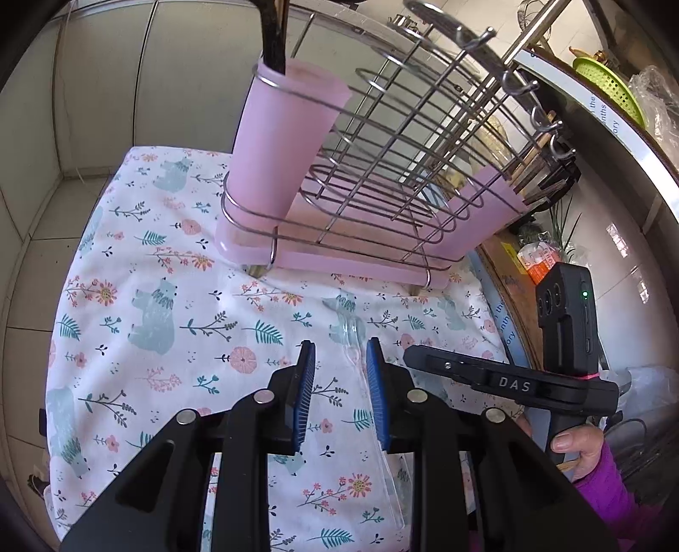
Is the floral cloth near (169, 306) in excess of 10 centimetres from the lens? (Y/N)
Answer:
Y
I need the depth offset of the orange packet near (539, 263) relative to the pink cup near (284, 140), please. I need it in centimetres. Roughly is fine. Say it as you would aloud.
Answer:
thirty-four centimetres
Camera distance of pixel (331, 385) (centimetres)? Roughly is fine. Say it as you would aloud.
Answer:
twenty centimetres
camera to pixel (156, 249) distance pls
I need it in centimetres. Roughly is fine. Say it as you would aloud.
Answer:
eighteen centimetres
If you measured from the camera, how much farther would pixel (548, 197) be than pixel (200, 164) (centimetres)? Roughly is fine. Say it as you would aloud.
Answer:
nineteen centimetres
